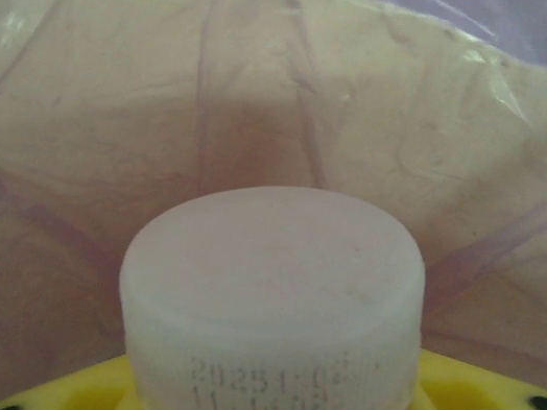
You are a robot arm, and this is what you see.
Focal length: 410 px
Prompt: Suppose scene points in front of the lens get negative z values. Which object's z is the maximum of the two, the pink liner or the white-capped held bottle at (272,294)?
[A] the white-capped held bottle [B] the pink liner
Response: [A] the white-capped held bottle

Prompt: Would it be a mistake to say the pink liner is farther from the camera than the white-capped held bottle at (272,294)?
[A] no [B] yes
Response: [A] no

